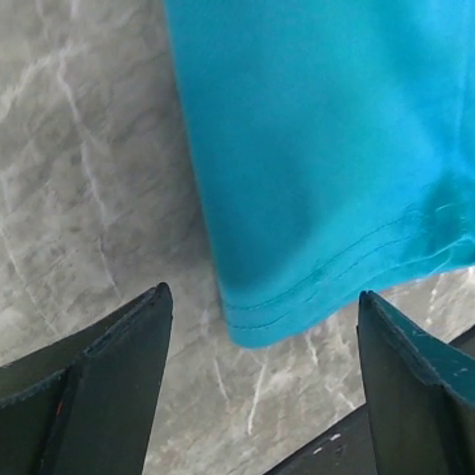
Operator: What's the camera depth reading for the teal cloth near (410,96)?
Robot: It's about 18.4 cm away.
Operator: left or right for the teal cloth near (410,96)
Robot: Right, I think.
